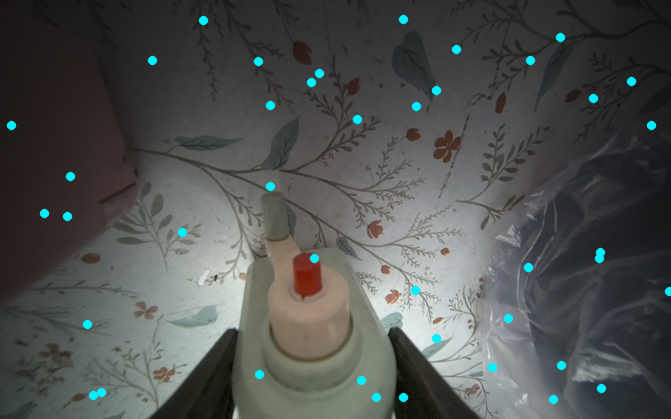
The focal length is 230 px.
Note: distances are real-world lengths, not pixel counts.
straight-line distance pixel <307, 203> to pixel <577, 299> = 0.137 m.
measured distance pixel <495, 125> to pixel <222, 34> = 0.149 m.
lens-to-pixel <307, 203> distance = 0.132 m.
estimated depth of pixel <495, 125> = 0.135 m.
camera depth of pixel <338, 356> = 0.066 m.
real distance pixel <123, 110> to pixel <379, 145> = 0.121 m.
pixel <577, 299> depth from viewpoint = 0.110 m.
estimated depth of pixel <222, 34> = 0.099 m.
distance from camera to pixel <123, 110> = 0.101 m.
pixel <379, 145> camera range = 0.128 m.
